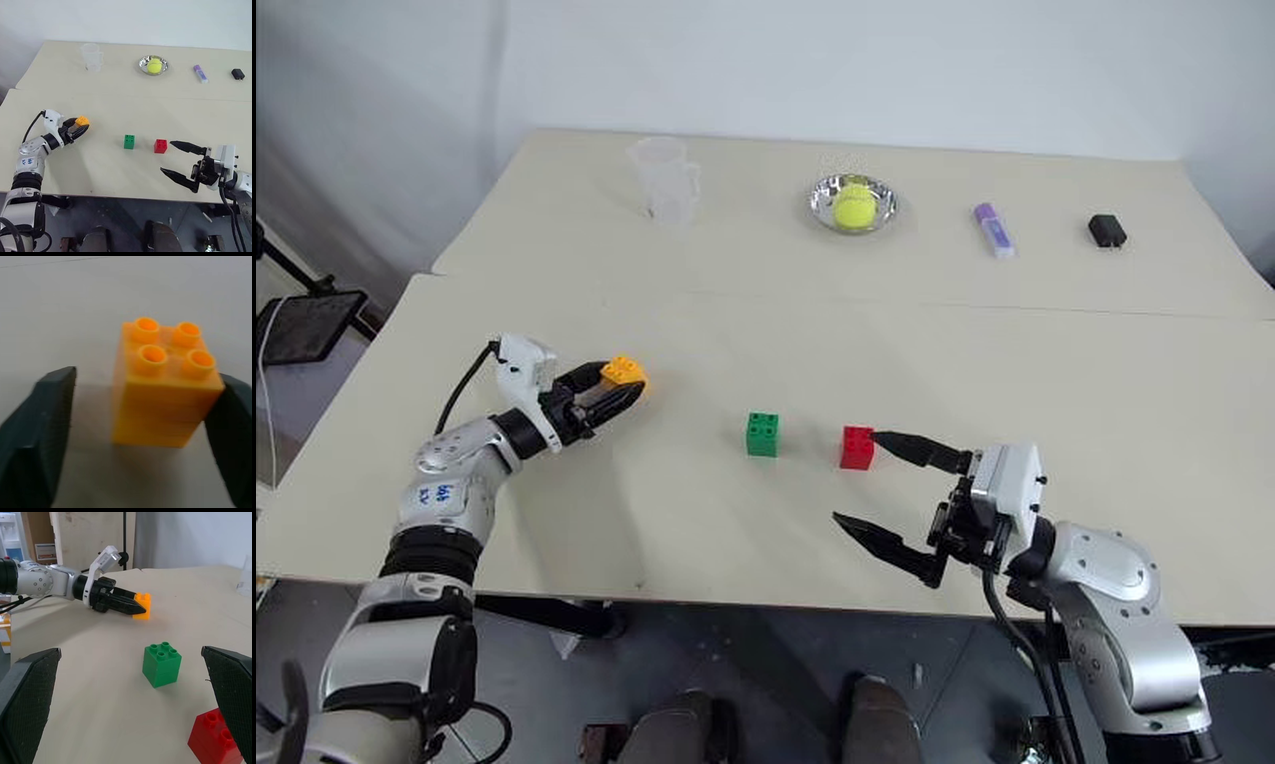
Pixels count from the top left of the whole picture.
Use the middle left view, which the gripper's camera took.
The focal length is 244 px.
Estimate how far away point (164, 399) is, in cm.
7.9
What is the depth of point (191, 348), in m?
0.09
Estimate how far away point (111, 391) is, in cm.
11.3
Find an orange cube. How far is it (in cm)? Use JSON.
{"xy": [166, 384], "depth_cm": 7.5}
